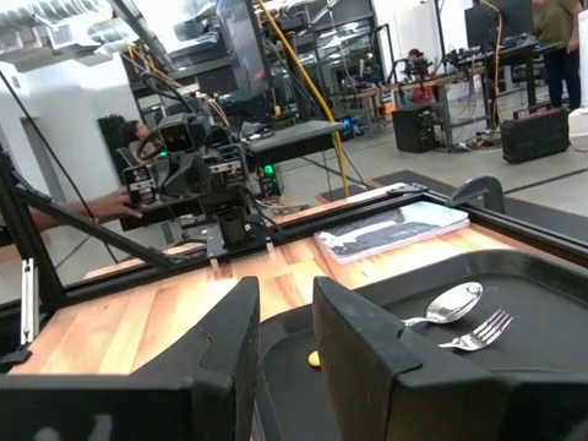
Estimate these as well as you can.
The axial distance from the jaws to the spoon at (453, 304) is 26.6 centimetres.
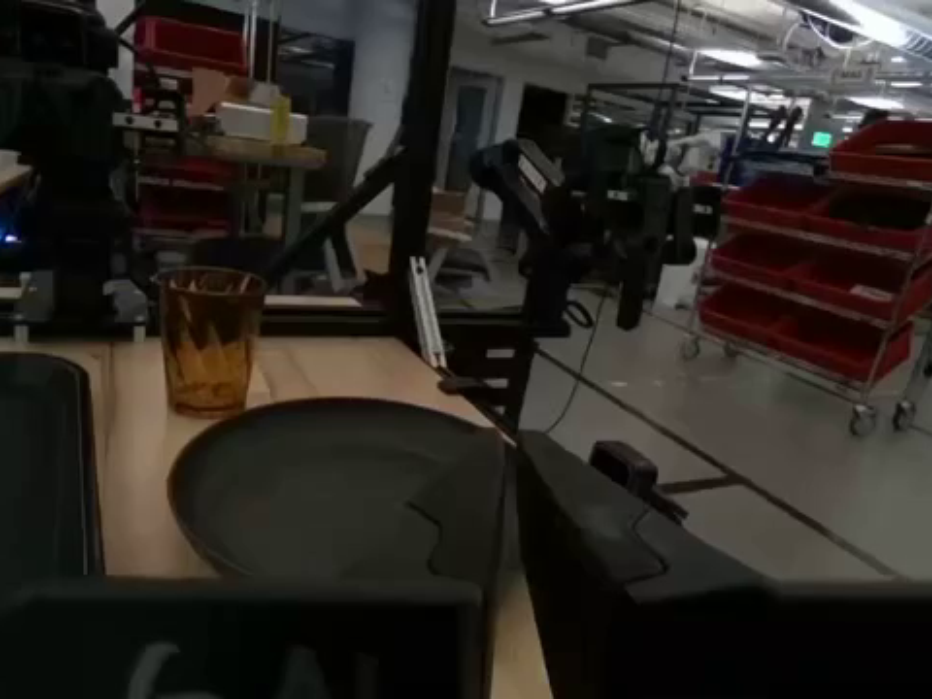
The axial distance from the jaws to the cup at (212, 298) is 38.7 centimetres.
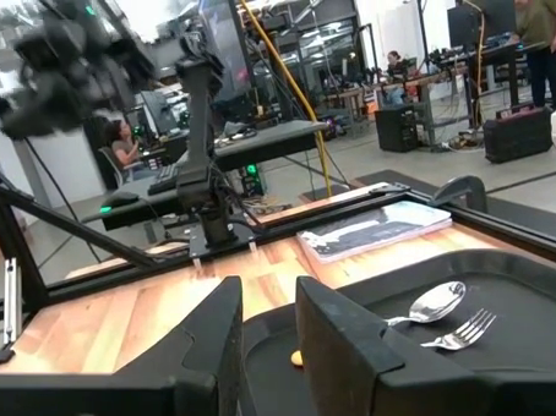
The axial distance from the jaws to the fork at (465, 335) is 21.5 centimetres.
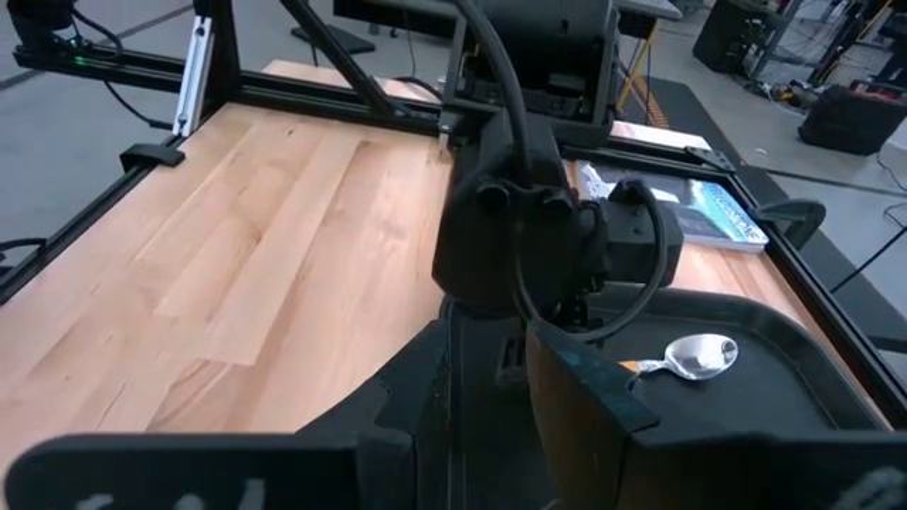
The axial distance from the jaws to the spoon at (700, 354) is 25.4 centimetres.
